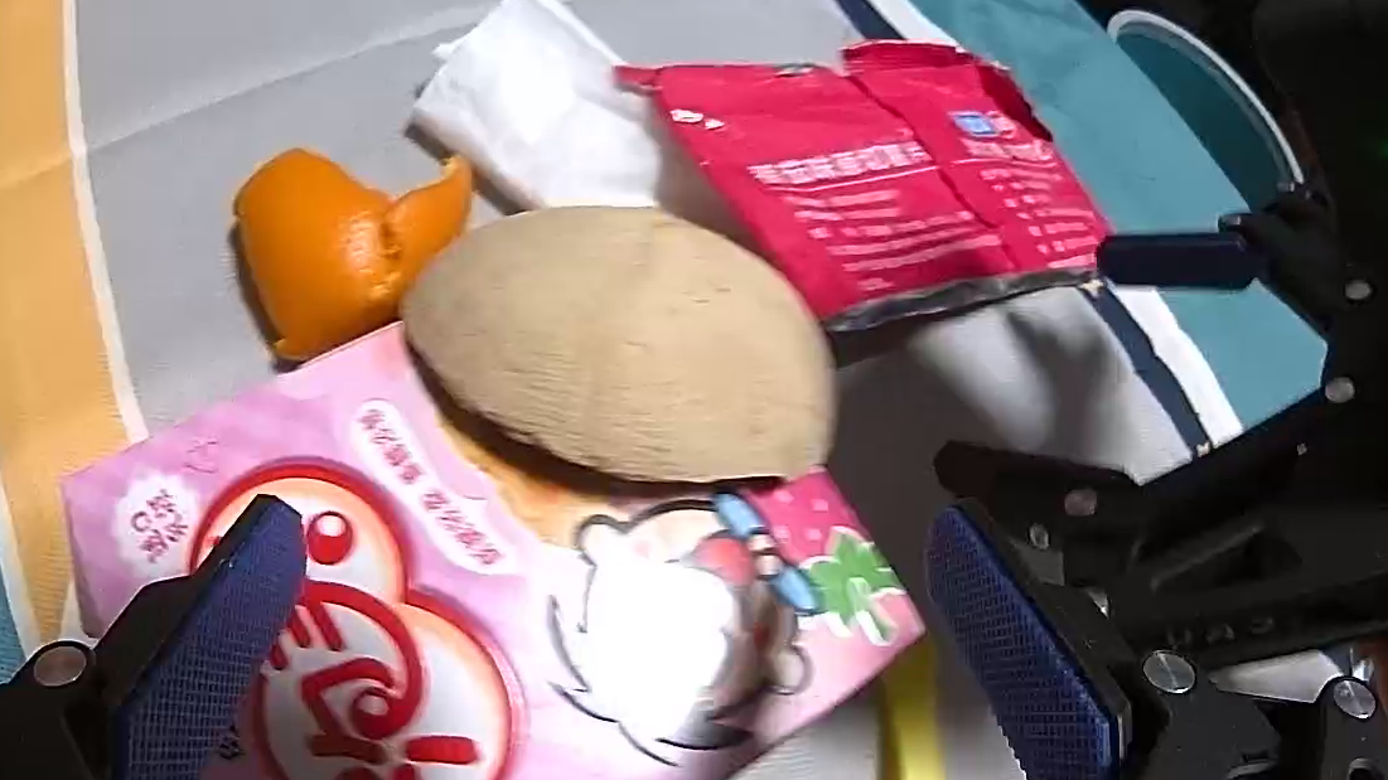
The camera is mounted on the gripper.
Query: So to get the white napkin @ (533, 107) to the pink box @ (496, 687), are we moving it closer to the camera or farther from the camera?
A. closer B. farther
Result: A
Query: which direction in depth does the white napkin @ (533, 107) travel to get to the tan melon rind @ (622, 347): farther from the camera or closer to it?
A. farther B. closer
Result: B
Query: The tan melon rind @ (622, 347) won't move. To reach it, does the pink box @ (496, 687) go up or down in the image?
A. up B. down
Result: A
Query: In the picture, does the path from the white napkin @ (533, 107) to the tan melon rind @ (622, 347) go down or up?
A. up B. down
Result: B
